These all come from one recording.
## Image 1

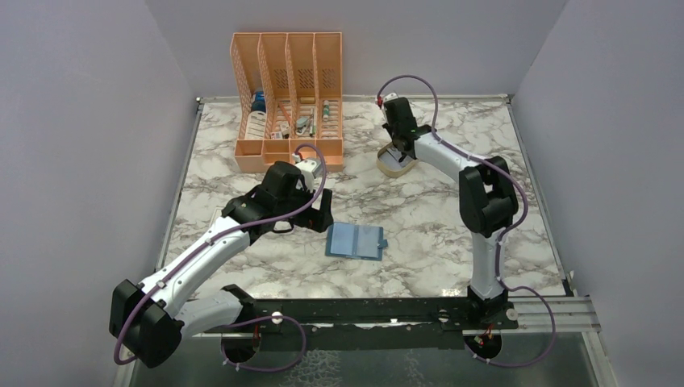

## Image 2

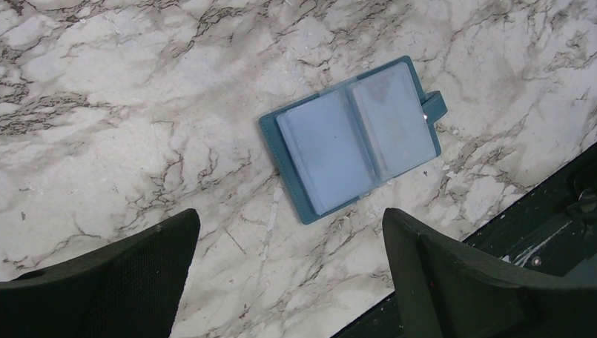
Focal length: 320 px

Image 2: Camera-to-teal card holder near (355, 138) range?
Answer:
0.285 m
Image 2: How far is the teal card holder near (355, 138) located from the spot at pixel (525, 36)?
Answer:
0.230 m
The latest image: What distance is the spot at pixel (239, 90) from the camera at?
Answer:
0.271 m
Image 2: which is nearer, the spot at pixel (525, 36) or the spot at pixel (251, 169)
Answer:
The spot at pixel (251, 169)
